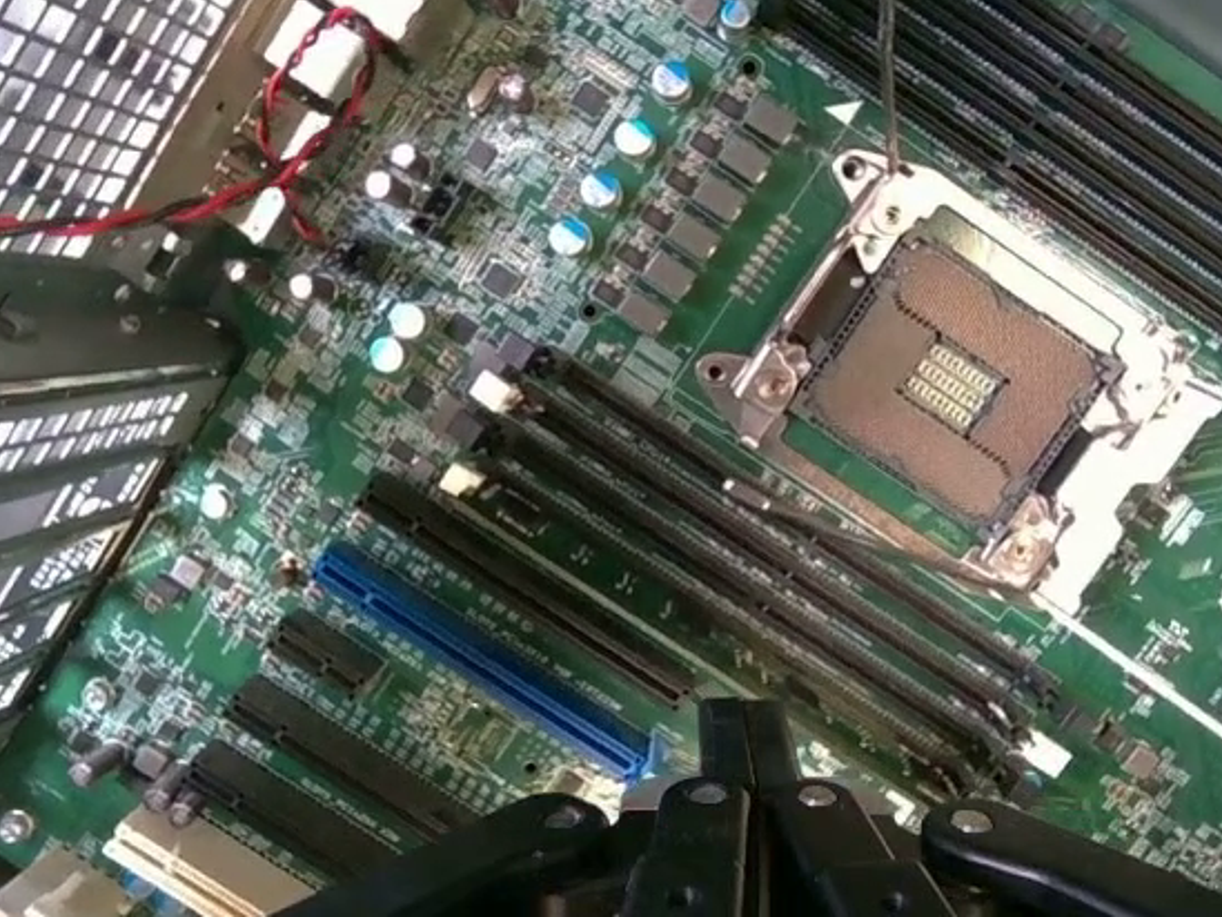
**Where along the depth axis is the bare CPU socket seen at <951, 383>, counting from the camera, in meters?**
0.205 m

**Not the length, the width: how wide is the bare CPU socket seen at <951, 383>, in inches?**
2.3 in

